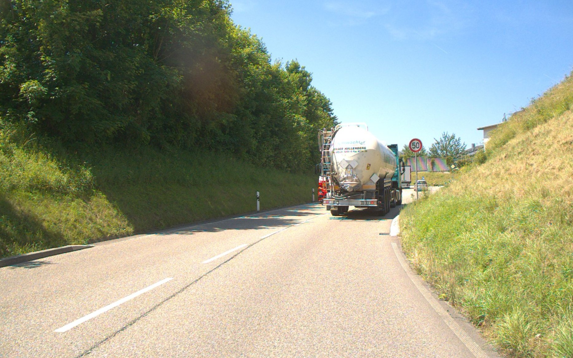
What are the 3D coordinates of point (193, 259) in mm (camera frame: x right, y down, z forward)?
(-1834, 1520, 9900)

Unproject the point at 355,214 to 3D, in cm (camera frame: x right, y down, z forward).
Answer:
(323, 159, 2311)

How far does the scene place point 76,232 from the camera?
43.3 feet

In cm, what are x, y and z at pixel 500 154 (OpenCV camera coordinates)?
(740, -79, 1707)

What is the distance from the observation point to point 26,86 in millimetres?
15252

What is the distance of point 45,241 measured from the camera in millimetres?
11829

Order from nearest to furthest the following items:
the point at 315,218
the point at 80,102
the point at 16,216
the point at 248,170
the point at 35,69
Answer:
1. the point at 16,216
2. the point at 80,102
3. the point at 35,69
4. the point at 315,218
5. the point at 248,170

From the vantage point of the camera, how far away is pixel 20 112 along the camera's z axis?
16.9 m

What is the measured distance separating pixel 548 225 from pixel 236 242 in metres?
8.06

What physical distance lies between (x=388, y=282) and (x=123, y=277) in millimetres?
4217

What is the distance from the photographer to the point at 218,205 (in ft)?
79.6

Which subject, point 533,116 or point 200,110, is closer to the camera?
point 533,116

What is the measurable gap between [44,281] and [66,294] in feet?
4.08

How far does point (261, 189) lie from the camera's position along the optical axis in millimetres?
32959

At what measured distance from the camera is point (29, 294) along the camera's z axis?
267 inches

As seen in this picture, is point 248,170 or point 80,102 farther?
point 248,170

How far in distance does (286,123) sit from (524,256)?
36847 millimetres

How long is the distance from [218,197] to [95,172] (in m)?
9.28

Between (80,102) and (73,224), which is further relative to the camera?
(80,102)

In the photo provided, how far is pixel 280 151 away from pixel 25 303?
35.9 meters

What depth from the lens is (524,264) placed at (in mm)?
5460

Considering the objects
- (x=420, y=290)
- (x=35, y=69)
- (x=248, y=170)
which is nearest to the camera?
(x=420, y=290)

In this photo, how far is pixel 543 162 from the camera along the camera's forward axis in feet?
32.6
